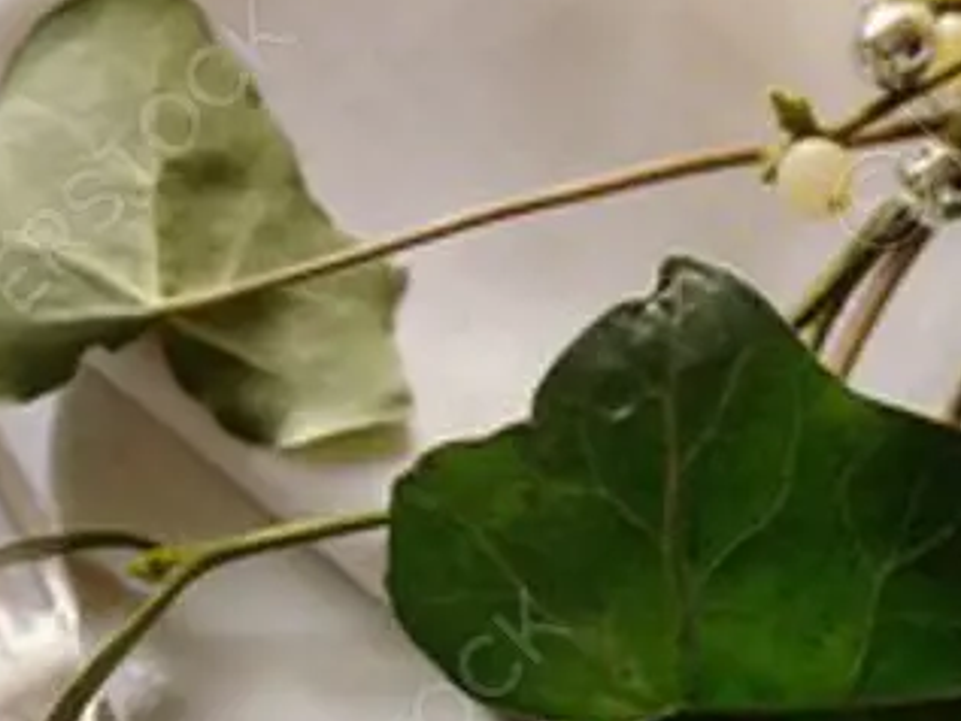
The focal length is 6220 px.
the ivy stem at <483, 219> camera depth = 68.2 cm
